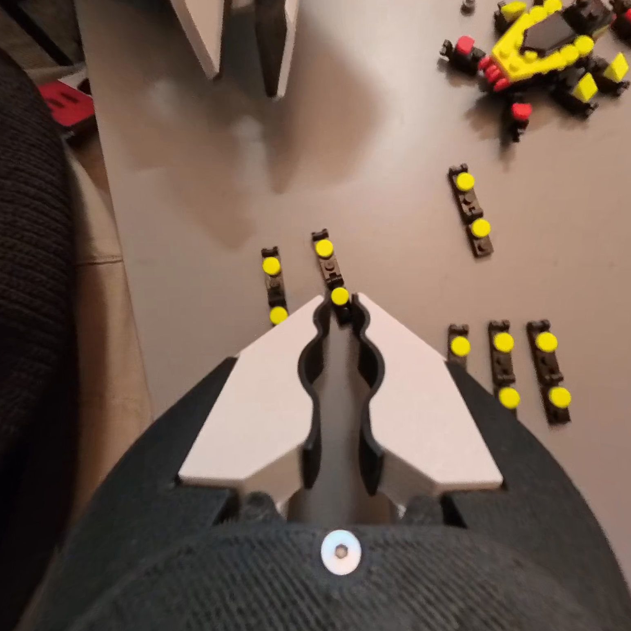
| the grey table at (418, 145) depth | 6.5 inches |
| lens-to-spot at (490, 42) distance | 6.7 inches |
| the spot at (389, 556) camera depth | 1.9 inches |
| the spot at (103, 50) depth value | 7.6 inches |
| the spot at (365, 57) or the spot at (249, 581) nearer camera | The spot at (249, 581) |
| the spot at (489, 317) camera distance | 5.8 inches |
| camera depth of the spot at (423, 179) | 6.4 inches |
